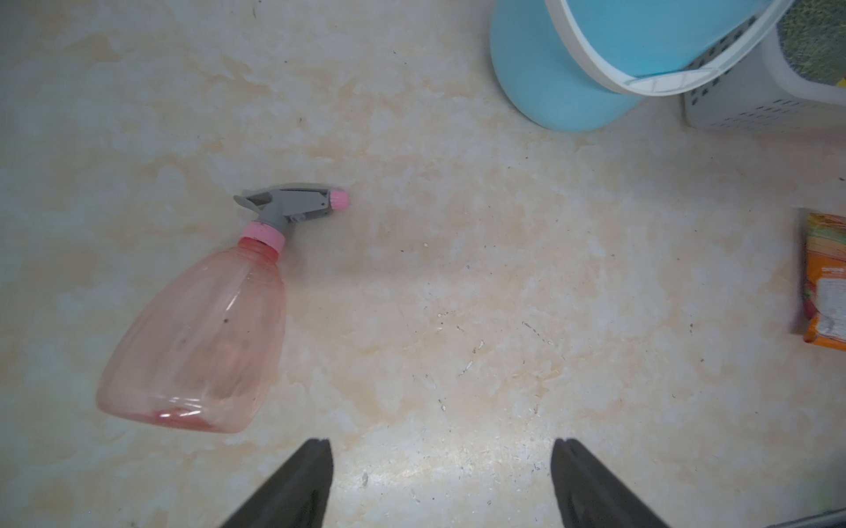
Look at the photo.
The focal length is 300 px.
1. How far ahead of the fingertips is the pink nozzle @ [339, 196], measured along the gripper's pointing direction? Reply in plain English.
About 198mm.
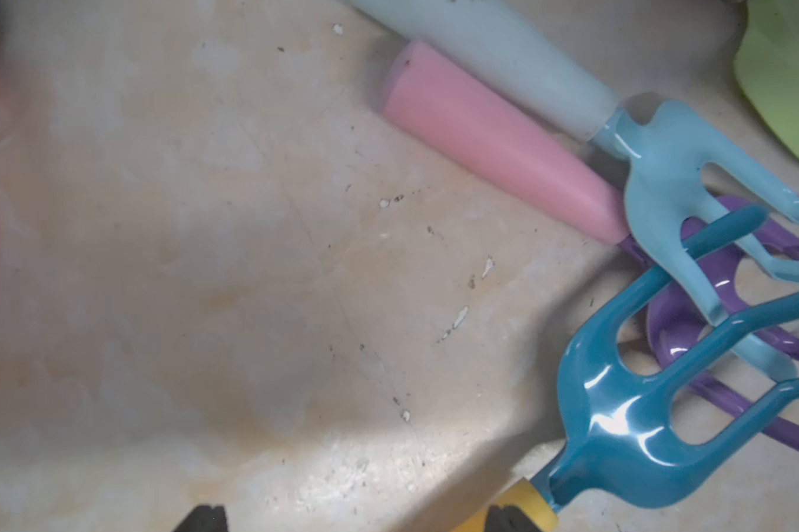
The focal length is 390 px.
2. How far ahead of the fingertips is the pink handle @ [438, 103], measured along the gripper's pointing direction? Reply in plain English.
About 81mm.
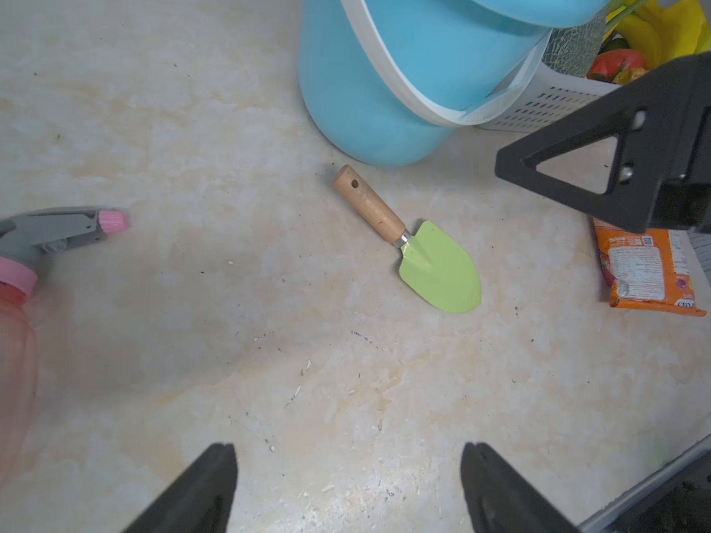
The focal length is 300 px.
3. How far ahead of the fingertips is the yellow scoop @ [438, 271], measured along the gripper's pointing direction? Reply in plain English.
About 209mm.
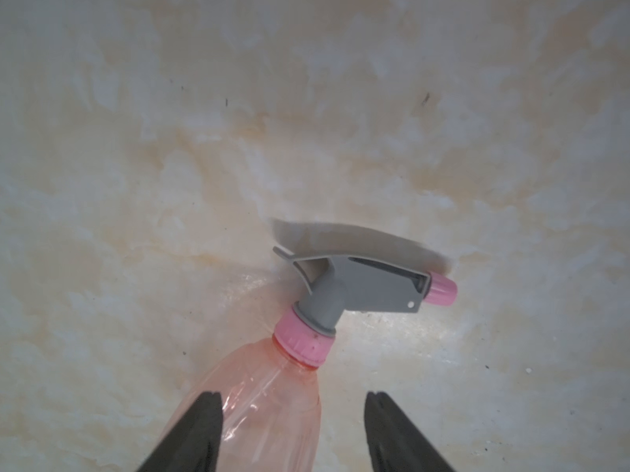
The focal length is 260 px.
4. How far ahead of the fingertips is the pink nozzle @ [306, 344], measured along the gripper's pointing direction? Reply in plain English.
About 36mm.
